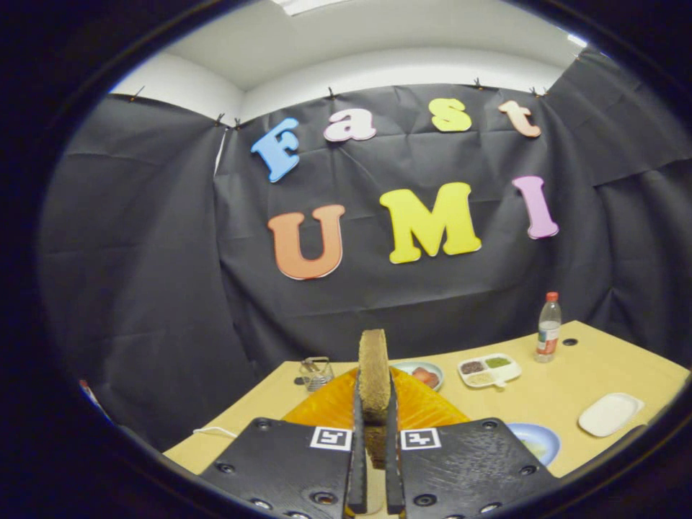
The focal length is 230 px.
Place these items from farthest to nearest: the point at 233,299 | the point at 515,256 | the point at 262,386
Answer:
the point at 233,299 > the point at 515,256 > the point at 262,386

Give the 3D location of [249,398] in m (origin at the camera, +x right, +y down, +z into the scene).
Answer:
(-0.310, 0.457, 0.518)

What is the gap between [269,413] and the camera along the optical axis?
43.7 centimetres

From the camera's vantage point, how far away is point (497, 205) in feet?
2.43

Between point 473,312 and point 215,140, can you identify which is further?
point 215,140

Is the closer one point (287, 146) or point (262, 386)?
point (262, 386)

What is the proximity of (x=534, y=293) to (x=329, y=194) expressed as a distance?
0.95 metres

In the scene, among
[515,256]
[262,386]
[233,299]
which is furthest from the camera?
[233,299]

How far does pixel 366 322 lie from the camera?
829mm

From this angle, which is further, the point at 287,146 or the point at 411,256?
the point at 287,146

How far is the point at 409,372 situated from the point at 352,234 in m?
0.58

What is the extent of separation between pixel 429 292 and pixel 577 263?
71.2 cm

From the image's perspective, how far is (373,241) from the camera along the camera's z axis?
2.768 feet

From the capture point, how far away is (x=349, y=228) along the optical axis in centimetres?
86.4

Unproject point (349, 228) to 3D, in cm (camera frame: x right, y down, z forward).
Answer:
(1.3, -13.4, 86.4)

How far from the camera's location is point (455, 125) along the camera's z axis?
766mm

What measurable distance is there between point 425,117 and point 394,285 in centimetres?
84.7

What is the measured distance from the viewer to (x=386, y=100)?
0.83 meters

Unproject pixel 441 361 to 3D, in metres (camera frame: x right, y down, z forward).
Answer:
(0.287, 0.371, 0.618)

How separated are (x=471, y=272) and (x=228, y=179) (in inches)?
44.19

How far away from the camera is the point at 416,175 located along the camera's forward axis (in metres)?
0.81

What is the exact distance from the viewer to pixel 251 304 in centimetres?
88.4

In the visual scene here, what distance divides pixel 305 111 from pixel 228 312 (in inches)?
43.22
